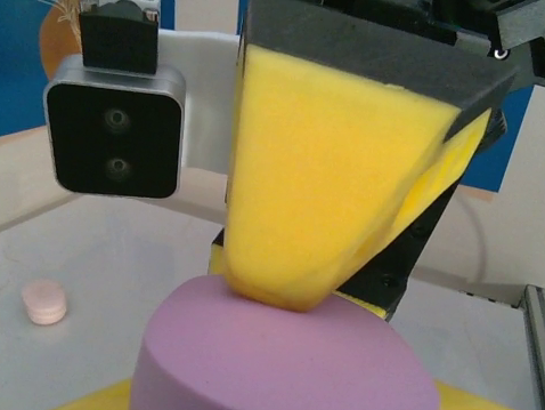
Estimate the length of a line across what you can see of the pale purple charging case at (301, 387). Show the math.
Physical size ~ 3.9 cm
Opposite edges: (131, 387), (434, 387)
Size in pixels = 434 - 131 = 303 px
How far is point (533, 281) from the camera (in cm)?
64.3
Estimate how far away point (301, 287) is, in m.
0.065
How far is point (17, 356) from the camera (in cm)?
43.4
